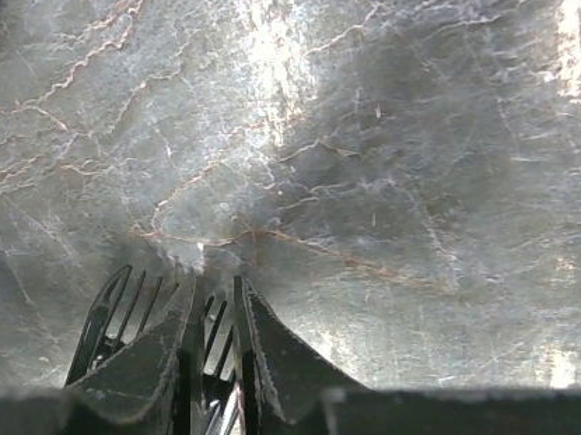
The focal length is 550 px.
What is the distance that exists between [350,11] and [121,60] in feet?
0.183

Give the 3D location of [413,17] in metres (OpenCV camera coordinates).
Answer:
(0.023, -0.038, 0.107)

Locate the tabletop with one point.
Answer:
[412,86]

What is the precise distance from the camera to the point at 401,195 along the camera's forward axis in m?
0.125

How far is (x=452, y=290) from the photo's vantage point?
13.4 cm

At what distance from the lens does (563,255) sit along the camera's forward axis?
0.122 meters

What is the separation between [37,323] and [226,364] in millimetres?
75

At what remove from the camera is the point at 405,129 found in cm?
11.8

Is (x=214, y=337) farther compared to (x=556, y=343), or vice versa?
(x=214, y=337)

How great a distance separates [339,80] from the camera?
0.382 ft

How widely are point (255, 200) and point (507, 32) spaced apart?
6.5cm

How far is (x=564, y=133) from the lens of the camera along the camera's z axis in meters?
0.110

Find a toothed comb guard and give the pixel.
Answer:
(101, 340)

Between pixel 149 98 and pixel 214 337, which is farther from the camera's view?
pixel 214 337

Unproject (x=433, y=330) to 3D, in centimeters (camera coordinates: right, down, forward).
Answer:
(3.5, 2.8, 14.1)

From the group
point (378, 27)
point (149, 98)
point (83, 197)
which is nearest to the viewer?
point (378, 27)

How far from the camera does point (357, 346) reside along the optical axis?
0.150m

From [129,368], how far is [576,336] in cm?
10.1

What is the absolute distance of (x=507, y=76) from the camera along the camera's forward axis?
108 mm
